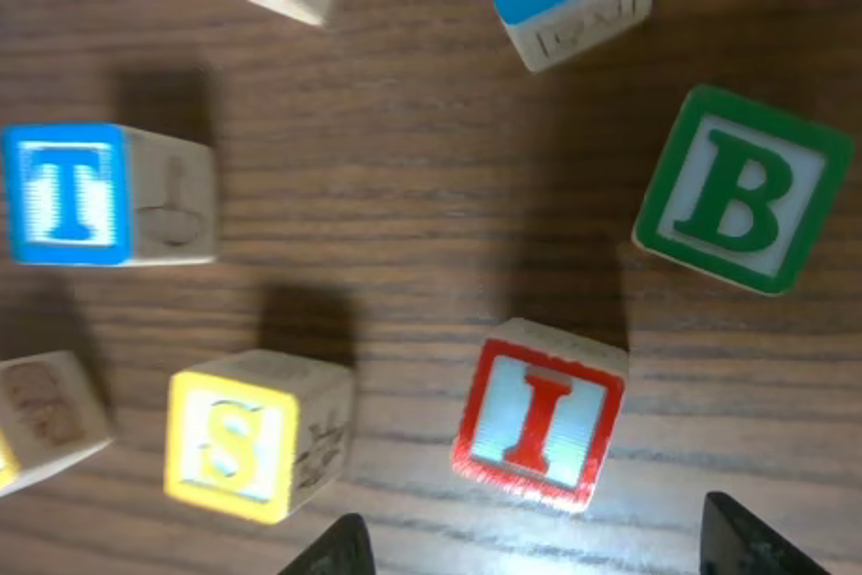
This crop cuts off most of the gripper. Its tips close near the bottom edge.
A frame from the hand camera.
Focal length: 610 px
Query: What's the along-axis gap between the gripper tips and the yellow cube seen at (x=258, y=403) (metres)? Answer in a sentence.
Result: The approach-axis offset between the TCP and the yellow cube seen at (x=258, y=403) is 0.041 m.
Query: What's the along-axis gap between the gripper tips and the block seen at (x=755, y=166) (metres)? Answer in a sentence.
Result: The approach-axis offset between the TCP and the block seen at (x=755, y=166) is 0.038 m.
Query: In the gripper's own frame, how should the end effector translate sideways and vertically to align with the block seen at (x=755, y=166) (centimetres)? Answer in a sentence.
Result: In gripper coordinates, pointing the fingers straight at the block seen at (x=755, y=166) calls for a shift of 4.2 cm to the right and 5.4 cm up.
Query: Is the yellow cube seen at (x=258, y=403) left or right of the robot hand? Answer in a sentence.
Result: To grasp the yellow cube seen at (x=258, y=403), the jaws have to slide left.
